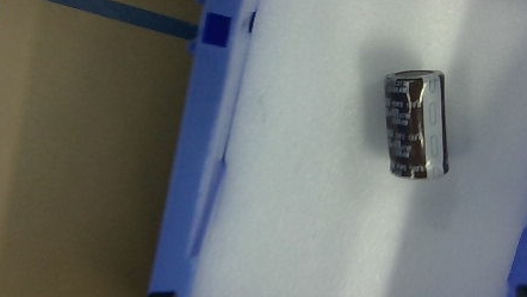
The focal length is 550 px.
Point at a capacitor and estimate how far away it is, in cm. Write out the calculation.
Position in the image: (414, 93)
Edges: (413, 70), (419, 177)
Apparent size = √((419 − 413)² + (177 − 70)²) = 107 px
Actual size ≈ 5.6 cm
Distance = focal length × actual size / apparent size = 550 × 5.6 / 107 = 28.8 cm
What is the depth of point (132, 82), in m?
0.311
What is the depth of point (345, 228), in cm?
31.7
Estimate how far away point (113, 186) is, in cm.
32.1
